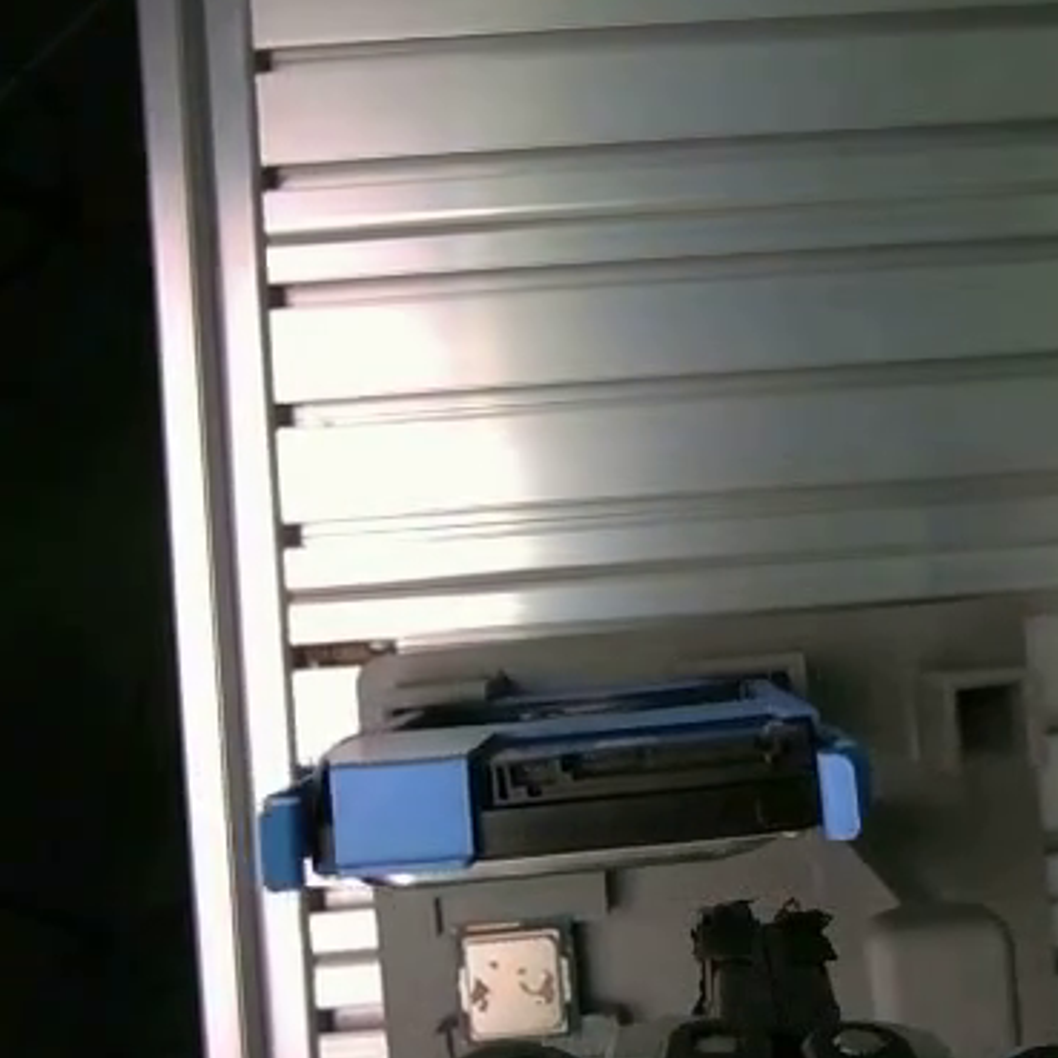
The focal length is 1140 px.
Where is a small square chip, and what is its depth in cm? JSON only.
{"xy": [517, 979], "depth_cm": 35.0}
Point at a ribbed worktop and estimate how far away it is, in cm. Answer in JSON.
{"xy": [910, 285], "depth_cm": 37.9}
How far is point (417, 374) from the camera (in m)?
0.37
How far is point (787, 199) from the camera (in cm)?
37.9
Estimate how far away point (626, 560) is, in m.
0.38
